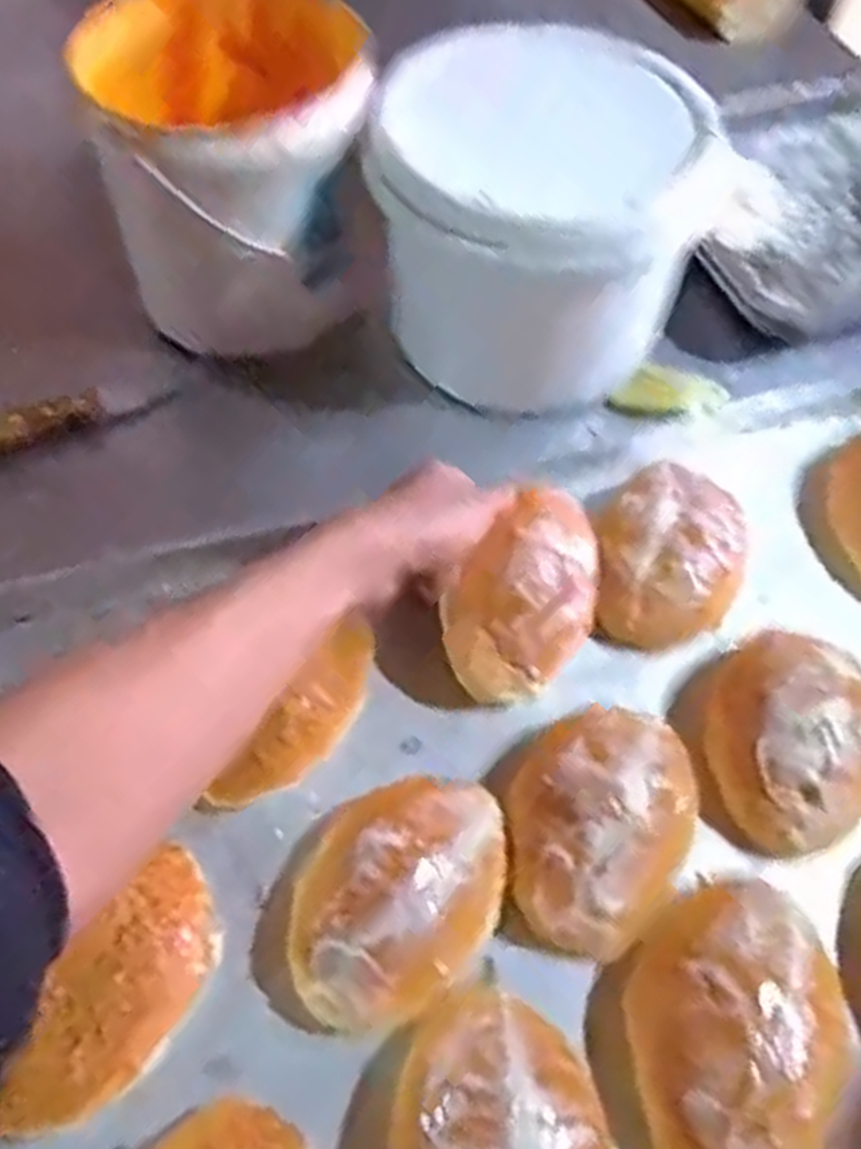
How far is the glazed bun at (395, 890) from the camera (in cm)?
53.5
